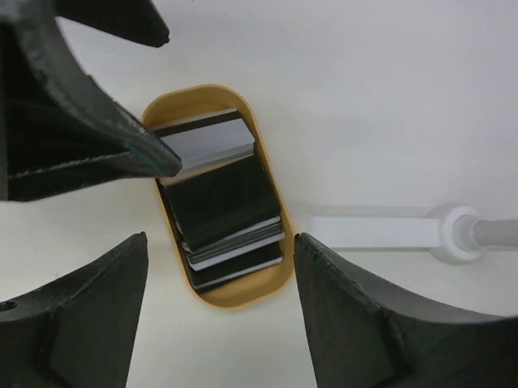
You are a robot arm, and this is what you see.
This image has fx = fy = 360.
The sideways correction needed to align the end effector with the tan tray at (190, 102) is three centimetres to the left.
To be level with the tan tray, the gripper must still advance nineteen centimetres.
